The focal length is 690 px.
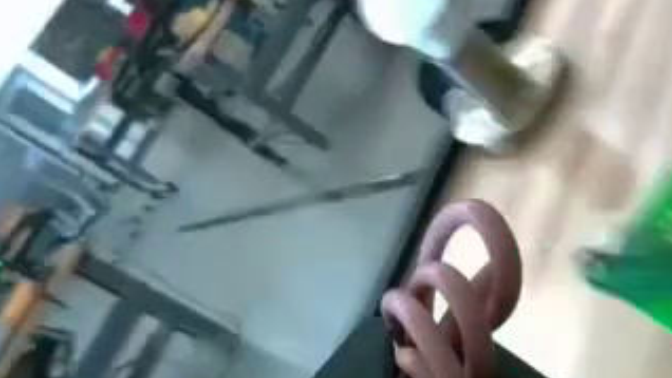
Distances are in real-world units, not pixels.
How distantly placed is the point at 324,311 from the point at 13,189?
1.53 m

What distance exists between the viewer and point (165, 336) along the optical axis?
3.07m

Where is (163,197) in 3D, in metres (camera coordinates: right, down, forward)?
(-0.819, 0.046, 3.294)

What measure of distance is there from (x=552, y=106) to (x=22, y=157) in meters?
3.03

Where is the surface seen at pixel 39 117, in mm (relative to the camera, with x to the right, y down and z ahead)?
(-1327, -316, 3126)

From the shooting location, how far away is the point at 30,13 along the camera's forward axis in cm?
309.3

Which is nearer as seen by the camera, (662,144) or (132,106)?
(662,144)

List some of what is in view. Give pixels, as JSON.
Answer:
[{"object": "coiled reddish-brown USB cable", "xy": [444, 330]}]

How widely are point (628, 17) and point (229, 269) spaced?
3002 millimetres

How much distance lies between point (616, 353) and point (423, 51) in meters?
0.26

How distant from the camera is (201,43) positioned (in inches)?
122.81

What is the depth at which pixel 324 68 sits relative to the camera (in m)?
3.46

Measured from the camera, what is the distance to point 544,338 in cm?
37.9

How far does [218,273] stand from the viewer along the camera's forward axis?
132.28 inches

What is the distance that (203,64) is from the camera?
3253 mm

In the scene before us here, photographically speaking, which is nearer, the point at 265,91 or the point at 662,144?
the point at 662,144

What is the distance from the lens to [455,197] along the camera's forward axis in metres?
0.55

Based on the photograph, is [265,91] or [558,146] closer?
[558,146]
